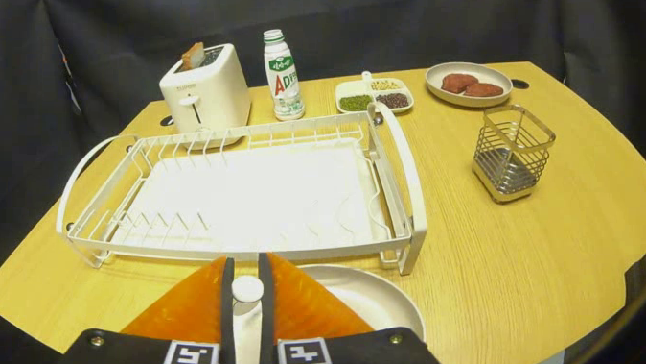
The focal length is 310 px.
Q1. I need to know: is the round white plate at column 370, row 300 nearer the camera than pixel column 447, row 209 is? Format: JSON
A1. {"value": true}

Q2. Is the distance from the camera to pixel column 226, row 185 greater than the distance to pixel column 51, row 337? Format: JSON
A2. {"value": true}

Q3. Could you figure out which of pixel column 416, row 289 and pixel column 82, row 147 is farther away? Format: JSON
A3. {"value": "pixel column 82, row 147"}

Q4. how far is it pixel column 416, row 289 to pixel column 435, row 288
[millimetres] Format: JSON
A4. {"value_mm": 19}

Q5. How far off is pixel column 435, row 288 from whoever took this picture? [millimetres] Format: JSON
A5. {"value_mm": 270}

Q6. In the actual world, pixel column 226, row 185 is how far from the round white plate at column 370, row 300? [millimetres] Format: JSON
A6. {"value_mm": 294}

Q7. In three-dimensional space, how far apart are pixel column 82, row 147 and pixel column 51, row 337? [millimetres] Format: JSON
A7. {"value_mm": 889}

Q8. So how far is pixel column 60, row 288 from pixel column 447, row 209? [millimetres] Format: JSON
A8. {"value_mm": 502}

